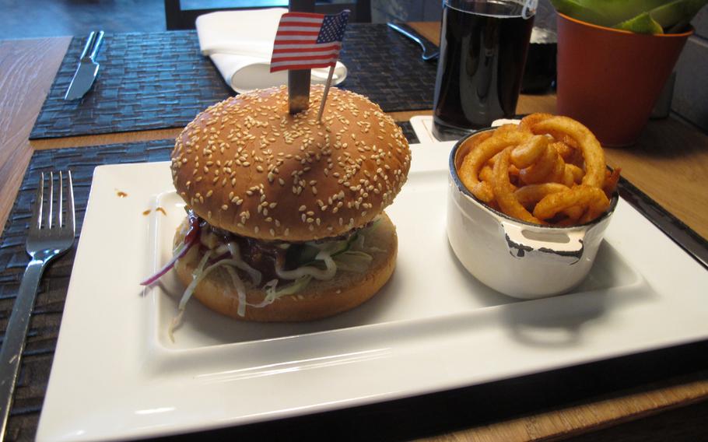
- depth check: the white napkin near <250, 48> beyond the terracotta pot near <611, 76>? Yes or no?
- yes
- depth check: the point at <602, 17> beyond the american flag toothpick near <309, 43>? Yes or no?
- yes
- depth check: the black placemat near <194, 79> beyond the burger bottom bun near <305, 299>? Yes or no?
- yes
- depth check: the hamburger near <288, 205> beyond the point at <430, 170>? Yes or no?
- no
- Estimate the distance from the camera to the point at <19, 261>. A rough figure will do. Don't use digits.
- forty-one centimetres
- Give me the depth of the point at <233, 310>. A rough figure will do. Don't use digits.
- thirty-eight centimetres
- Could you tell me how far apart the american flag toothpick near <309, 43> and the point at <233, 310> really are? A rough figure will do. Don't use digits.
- fifteen centimetres
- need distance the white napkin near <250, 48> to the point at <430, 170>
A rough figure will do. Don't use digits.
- twenty-six centimetres
